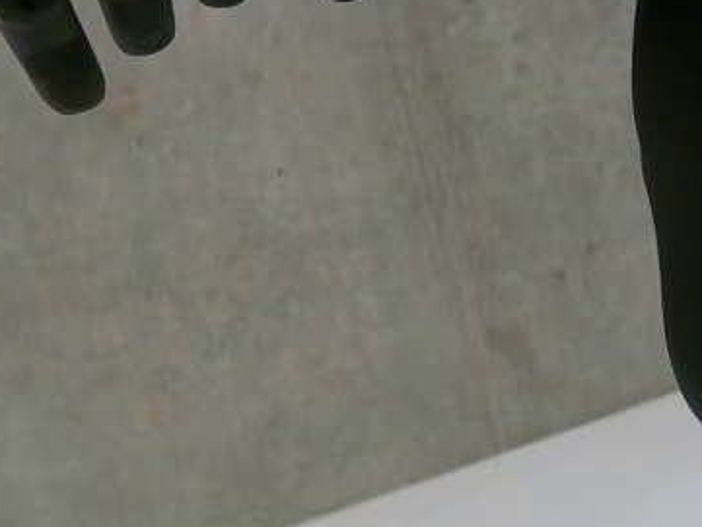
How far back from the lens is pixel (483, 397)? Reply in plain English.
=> Depth: 29.0 inches.
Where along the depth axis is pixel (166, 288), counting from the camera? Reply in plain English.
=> 27.0 inches from the camera.
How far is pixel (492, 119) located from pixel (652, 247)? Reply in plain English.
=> Estimated: 8.3 inches.
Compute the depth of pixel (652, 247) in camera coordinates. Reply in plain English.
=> The camera is 29.8 inches from pixel (652, 247).
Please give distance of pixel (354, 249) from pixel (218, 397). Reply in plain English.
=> Around 7.2 inches.
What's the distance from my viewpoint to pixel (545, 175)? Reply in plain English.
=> Roughly 28.9 inches.
